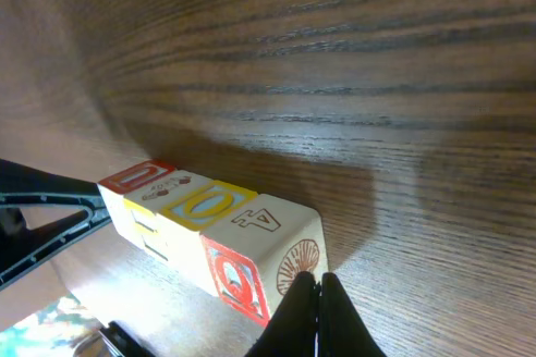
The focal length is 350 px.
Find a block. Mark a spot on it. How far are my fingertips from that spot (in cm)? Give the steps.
Where the fingertips would meet: pixel (314, 289), depth ≈ 9.5 cm
Block: pixel (264, 242), depth ≈ 11.1 cm
Ahead = object depth − fingertip depth = 11.1 − 9.5 = 1.6 cm
Right of the fingertips ≈ -1.6 cm
Down from the fingertips ≈ -0.9 cm
Straight-line distance = √(ahead² + right² + down²) = √(1.6² + (-1.6)² + (-0.9)²) = 2.4 cm
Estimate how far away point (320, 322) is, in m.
0.074
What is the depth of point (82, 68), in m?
0.209
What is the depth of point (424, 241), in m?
0.099
